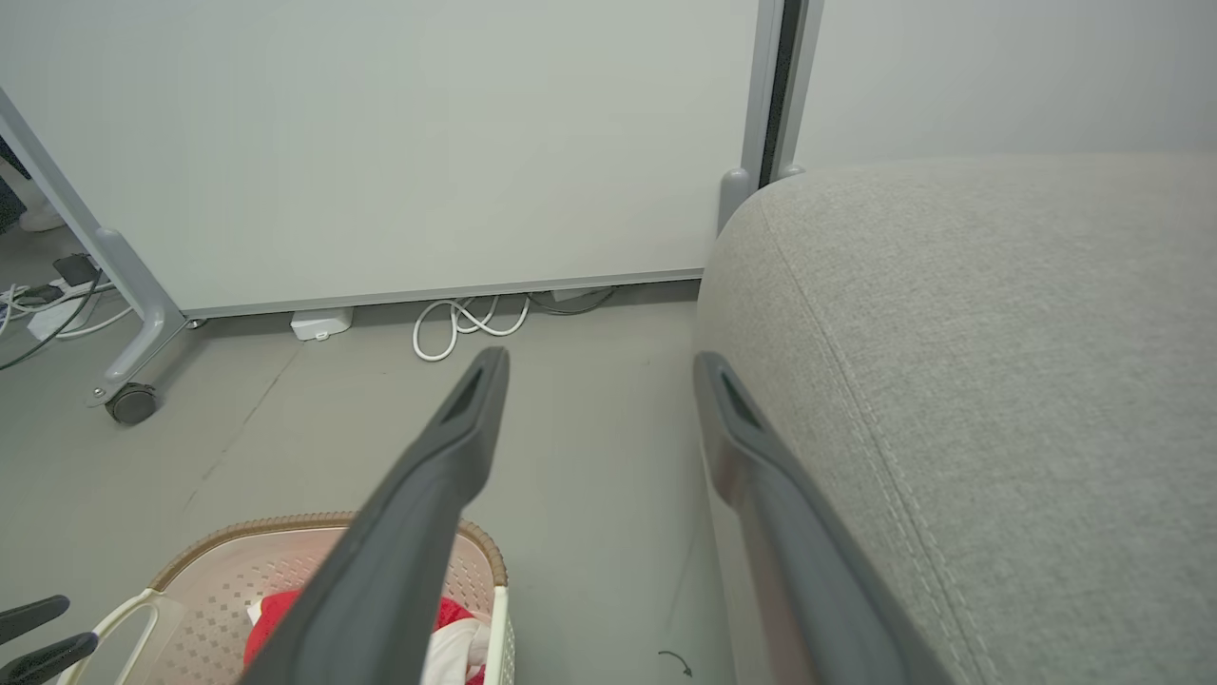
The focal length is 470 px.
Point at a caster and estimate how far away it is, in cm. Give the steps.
Pixel: (133, 402)
Endpoints: (115, 421), (150, 386)
Size in the image = sqrt((150 - 115)^2 + (421 - 386)^2) = 49 px
Physical size: about 6.9 cm
Distance from the camera = focal length * physical size / size in the image = 470 * 6.9 / 49 = 66.2 cm
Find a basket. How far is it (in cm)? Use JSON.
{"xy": [255, 559], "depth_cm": 39.2}
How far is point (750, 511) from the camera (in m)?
0.072
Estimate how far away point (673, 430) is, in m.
0.618
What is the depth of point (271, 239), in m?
0.699
